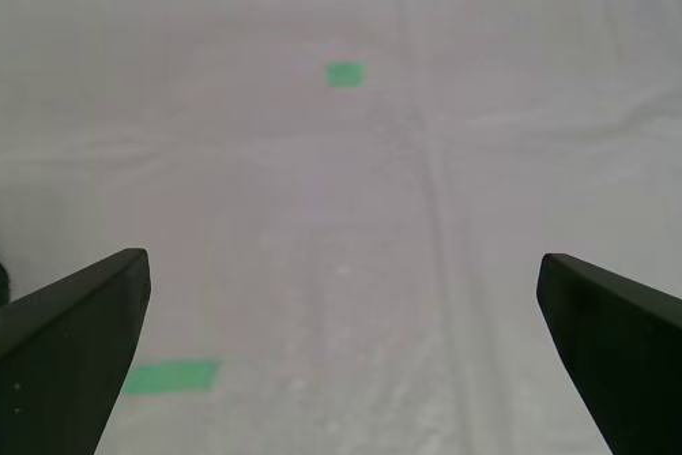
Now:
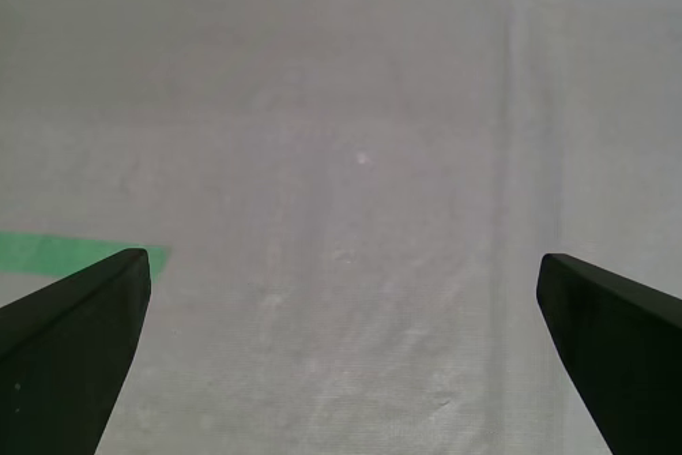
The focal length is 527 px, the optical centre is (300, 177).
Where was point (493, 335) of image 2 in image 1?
[455, 382]
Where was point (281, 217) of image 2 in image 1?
[292, 323]
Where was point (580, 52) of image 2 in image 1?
[480, 170]
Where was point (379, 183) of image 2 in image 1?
[357, 286]
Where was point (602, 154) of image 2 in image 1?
[507, 239]
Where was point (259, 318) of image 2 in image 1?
[289, 399]
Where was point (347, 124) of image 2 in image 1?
[328, 248]
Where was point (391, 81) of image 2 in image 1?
[353, 212]
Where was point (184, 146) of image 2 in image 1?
[216, 283]
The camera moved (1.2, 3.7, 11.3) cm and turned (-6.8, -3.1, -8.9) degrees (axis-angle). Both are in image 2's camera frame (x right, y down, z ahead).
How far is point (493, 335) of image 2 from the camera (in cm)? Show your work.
Same point in image 1: (455, 382)
Lens distortion: small
Without the rotation = (455, 382) rotated by (6.8, 3.1, 8.9) degrees = (451, 338)
Disparity in x = 451 − 493 = -42 px
Pixels from centre = 451 − 300 = 151 px
Depth = (focal length × move right − pixels from centre × move ahead) / disparity = (527 × 1.2 − 151 × 11.3) / (-42) = (632.4 − 1706.3) / (-42) = -1073.9 / (-42) = 25.6 cm
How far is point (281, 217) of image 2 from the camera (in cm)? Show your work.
Same point in image 1: (292, 323)
Lens distortion: small
Without the rotation = (292, 323) rotated by (6.8, 3.1, 8.9) degrees = (303, 257)
Disparity in y = 257 − 217 = 40 px
Pixels from centre = 257 − 177 = 80 px
Depth = (focal length × move down − pixels from centre × move ahead) / disparity = (527 × 3.7 − 80 × 11.3) / 40 = (1949.9 − 904) / 40 = 1045.9 / 40 = 26.1 cm
